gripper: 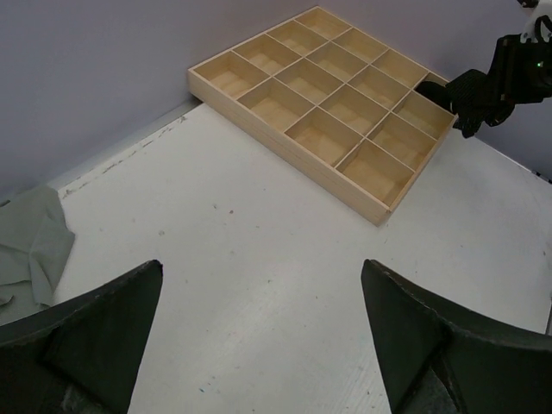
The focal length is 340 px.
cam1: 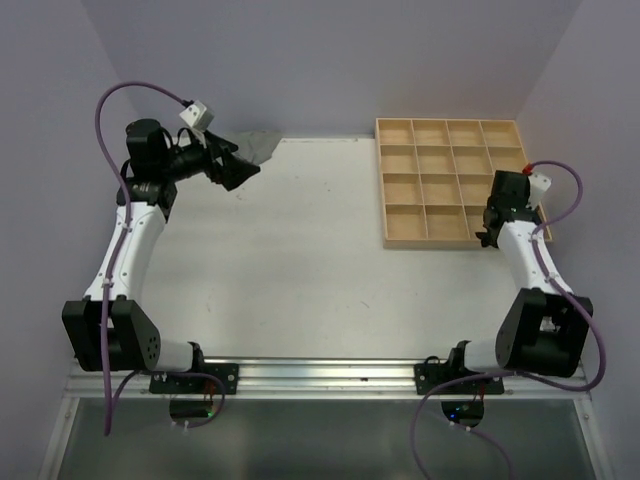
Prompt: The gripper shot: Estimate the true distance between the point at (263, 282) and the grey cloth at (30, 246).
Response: 30.7 cm.

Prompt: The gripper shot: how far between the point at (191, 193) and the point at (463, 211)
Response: 48.8 cm.

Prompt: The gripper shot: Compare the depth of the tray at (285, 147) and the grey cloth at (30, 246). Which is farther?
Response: The tray.

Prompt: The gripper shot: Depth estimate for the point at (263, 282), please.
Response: 47.0 cm.

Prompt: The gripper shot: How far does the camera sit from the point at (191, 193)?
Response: 52.8 cm.

